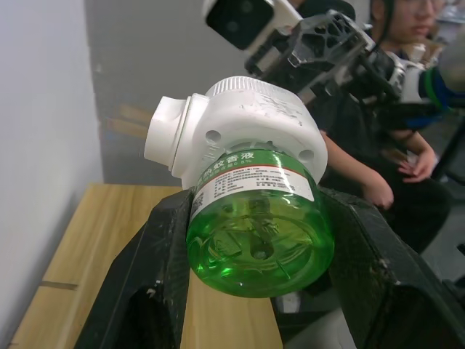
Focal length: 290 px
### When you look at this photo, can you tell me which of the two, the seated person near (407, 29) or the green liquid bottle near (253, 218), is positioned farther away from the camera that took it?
seated person

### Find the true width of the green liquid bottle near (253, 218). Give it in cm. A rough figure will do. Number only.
4

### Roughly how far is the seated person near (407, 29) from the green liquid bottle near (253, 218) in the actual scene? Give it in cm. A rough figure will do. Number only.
111

